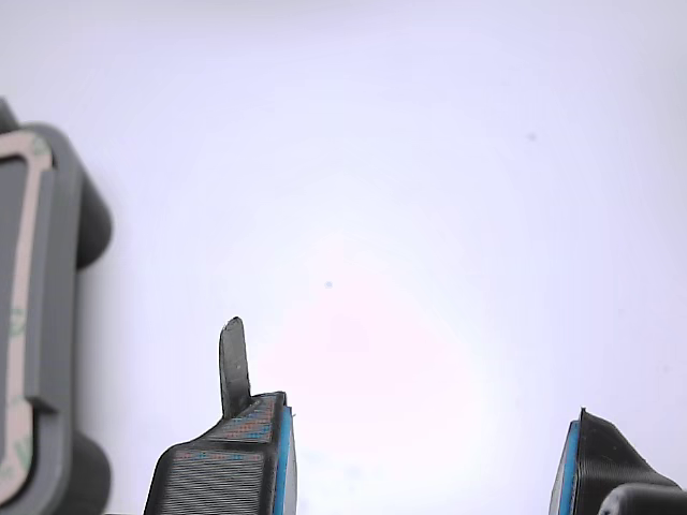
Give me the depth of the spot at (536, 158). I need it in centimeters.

33.4 centimeters.

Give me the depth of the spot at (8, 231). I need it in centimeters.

26.8 centimeters.

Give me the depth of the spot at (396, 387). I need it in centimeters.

29.0 centimeters.

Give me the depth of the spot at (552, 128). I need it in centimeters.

34.1 centimeters.

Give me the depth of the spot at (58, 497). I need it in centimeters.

22.4 centimeters.

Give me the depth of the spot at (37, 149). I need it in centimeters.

27.8 centimeters.

